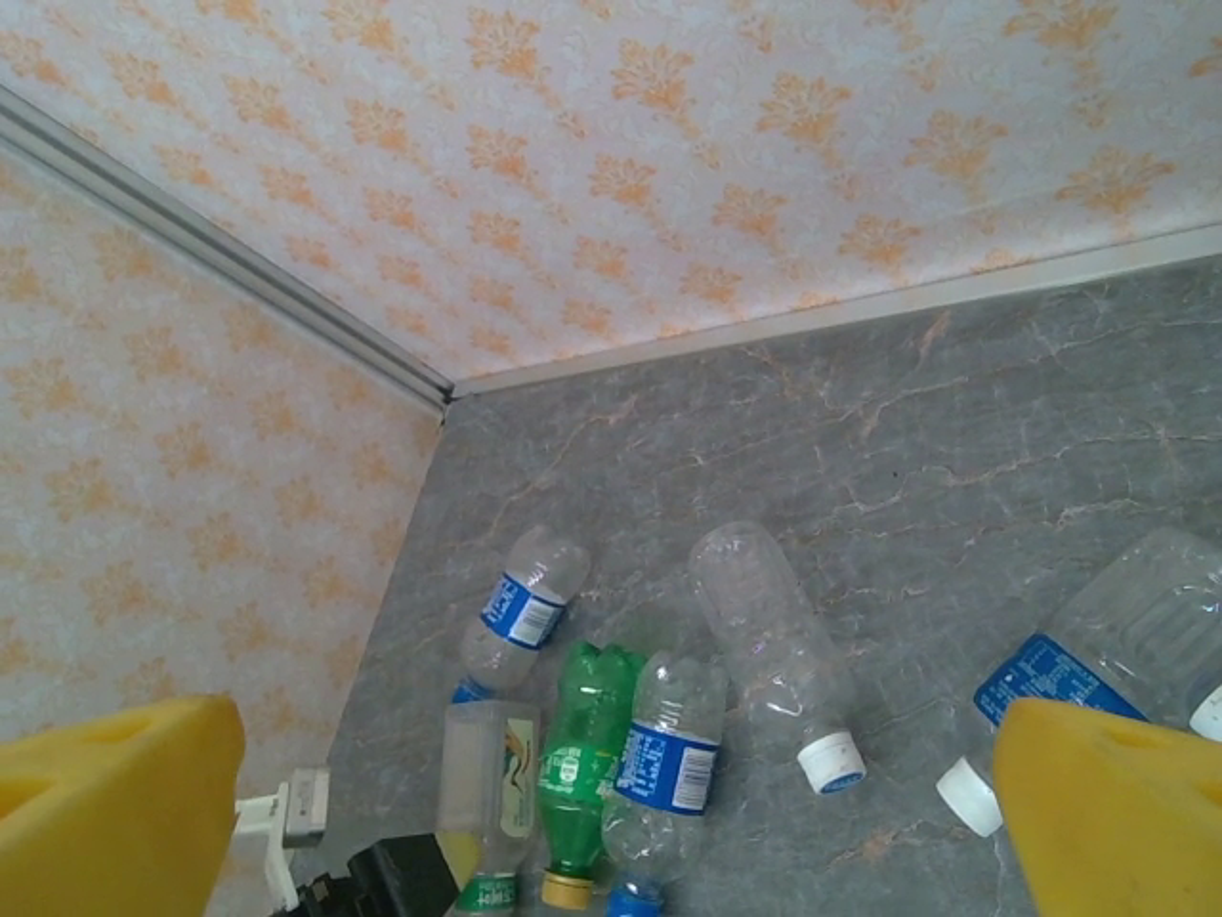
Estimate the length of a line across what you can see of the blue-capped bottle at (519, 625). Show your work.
Real span ≈ 5.3 cm
Edges: (486, 606), (545, 640)
Span in the image = √((545 - 486)² + (640 - 606)²) = 68 px
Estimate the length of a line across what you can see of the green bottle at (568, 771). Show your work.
Real span ≈ 4.5 cm
Edges: (542, 766), (609, 781)
Span in the image = √((609 - 542)² + (781 - 766)²) = 69 px
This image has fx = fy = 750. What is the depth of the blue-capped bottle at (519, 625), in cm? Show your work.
Depth = focal length · real span / span in the image = 750 · 5.3 / 68 = 58.5 cm
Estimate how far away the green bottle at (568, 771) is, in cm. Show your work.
Depth = focal length · real span / span in the image = 750 · 4.5 / 69 = 48.9 cm
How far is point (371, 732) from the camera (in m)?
0.697
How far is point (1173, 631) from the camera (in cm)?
31.0
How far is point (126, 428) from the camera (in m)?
0.679
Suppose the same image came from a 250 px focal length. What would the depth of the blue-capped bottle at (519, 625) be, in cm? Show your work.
Depth = focal length · real span / span in the image = 250 · 5.3 / 68 = 19.5 cm
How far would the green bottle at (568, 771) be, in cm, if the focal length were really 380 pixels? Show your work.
Depth = focal length · real span / span in the image = 380 · 4.5 / 69 = 24.8 cm
